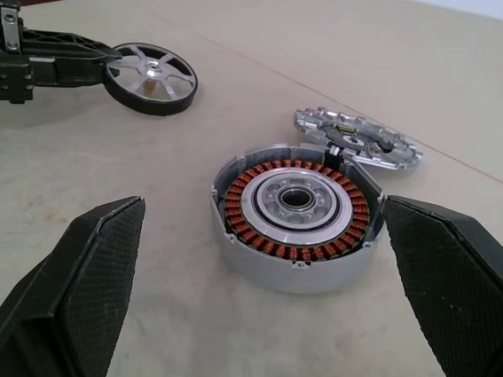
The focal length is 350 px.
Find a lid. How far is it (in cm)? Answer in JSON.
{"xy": [357, 135], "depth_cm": 26.0}
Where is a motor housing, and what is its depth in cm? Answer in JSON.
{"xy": [297, 217], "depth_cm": 17.9}
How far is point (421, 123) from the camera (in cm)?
27.9
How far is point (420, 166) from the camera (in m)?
0.238
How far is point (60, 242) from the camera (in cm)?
6.9
